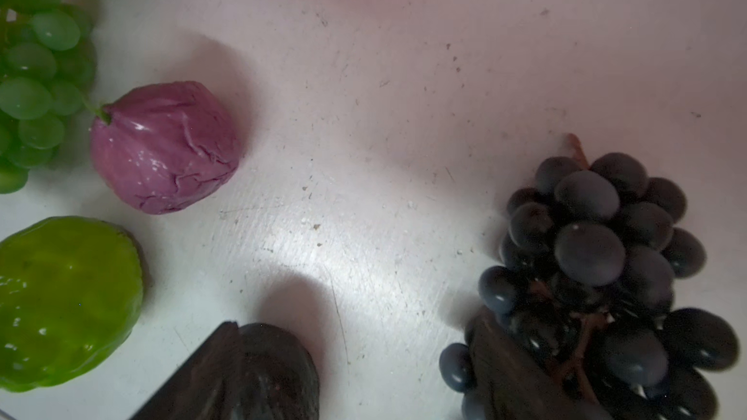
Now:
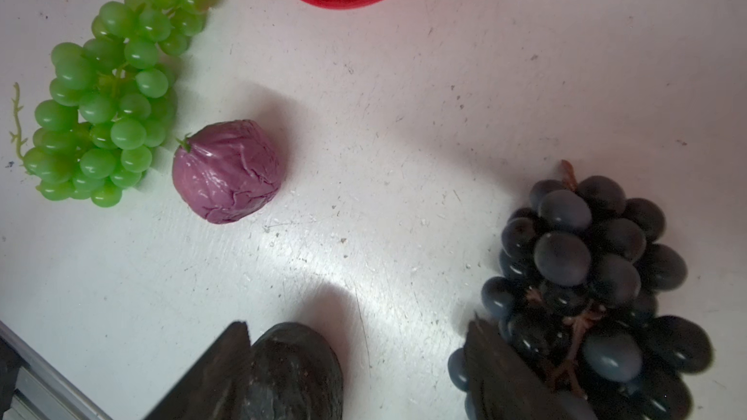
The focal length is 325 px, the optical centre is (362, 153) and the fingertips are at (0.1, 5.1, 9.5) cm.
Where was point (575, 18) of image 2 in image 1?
out of view
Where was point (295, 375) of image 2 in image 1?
[264, 391]
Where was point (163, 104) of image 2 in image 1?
[76, 59]
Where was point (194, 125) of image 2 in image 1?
[119, 88]
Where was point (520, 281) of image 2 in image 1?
[527, 272]
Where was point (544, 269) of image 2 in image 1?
[567, 266]
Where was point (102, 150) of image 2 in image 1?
out of view
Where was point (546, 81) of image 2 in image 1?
[556, 41]
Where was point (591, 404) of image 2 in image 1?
[604, 405]
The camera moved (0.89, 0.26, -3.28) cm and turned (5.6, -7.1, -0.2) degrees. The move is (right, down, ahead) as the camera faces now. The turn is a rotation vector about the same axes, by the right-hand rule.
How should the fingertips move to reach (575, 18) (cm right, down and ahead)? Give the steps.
Same point in image 1: out of view, so can't triangulate
Estimated depth ≈ 16.9 cm
Right of the camera ≈ 11.1 cm
Down from the camera ≈ -6.6 cm
Offset = (right, down, depth) − fingertips = (11.1, -6.6, 16.9) − (0.1, 5.1, 9.5) = (11.0, -11.7, 7.4) cm
Is that point where the fingertips would close? no
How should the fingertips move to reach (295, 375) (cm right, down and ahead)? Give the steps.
Same point in image 1: (264, 391)
Lens distortion: small
With the camera's turn undone = (264, 391) rotated by (-5.6, 7.1, 0.2) degrees = (300, 435)
Disparity in y = 435 − 375 = 60 px
Pixels from centre = 435 − 153 = 282 px
Depth = (focal length × move down − pixels from centre × move ahead) / disparity = (325 × 0.26 − 282 × (-3.28)) / 60 = (84.5 − (-924.96)) / 60 = 1009.46 / 60 = 16.8 cm
Right of the camera ≈ -3.4 cm
Down from the camera ≈ 10.7 cm
Offset = (right, down, depth) − fingertips = (-3.4, 10.7, 16.8) − (0.1, 5.1, 9.5) = (-3.5, 5.6, 7.3) cm
Is that point where the fingertips would close? no
